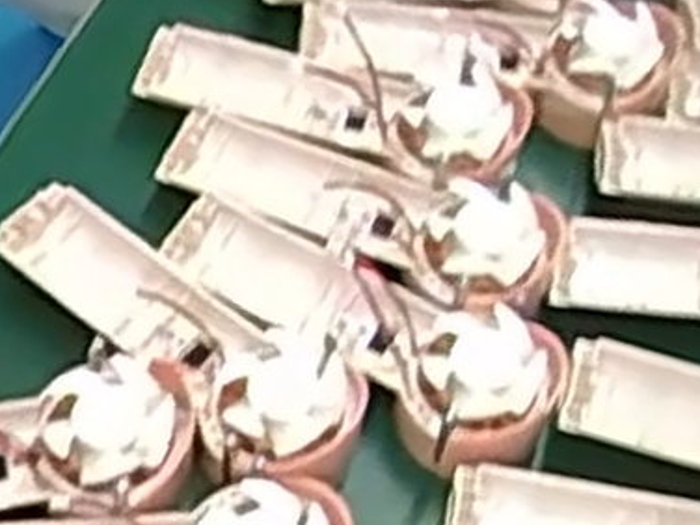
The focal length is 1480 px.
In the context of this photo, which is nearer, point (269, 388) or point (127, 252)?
point (269, 388)

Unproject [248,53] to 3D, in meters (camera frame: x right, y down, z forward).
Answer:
(-0.047, -0.098, 0.693)

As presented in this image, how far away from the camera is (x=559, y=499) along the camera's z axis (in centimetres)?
58.1

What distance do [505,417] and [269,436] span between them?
0.306 feet

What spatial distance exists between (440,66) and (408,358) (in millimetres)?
173

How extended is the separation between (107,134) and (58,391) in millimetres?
143

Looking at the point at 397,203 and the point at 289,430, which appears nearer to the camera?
the point at 289,430

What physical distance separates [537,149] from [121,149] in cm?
19.7

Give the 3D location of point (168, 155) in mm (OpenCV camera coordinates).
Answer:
(-81, -48, 661)

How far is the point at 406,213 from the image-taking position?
25.60 inches

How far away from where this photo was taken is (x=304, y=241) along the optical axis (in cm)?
63.7

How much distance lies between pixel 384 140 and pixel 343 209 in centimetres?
4.4

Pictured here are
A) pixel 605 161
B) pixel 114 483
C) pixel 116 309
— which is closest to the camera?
pixel 114 483

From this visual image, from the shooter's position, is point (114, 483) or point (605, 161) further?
point (605, 161)

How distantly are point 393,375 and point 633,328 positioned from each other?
10.8 cm

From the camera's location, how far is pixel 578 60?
0.70m

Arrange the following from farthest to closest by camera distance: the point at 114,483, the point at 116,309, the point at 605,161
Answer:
the point at 605,161
the point at 116,309
the point at 114,483

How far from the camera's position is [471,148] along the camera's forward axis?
66.0 centimetres

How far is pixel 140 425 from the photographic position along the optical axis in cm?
55.8

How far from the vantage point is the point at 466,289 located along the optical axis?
62.0 centimetres

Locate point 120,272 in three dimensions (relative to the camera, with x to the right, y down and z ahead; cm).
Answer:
(-9.7, 0.4, 62.8)

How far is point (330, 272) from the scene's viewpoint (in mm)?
627

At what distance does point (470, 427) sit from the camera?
583 mm
